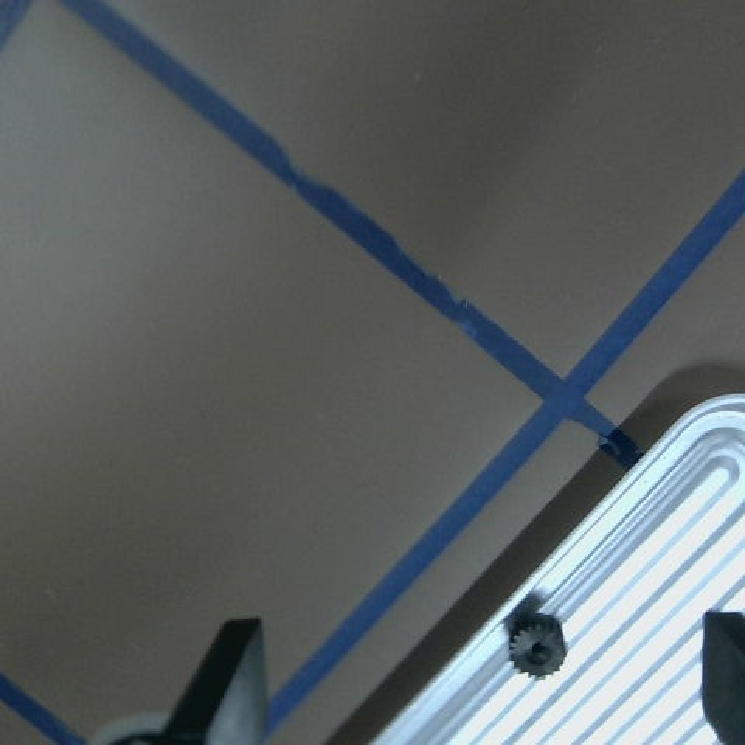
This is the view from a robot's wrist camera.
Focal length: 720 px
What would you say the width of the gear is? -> around 2.1 cm
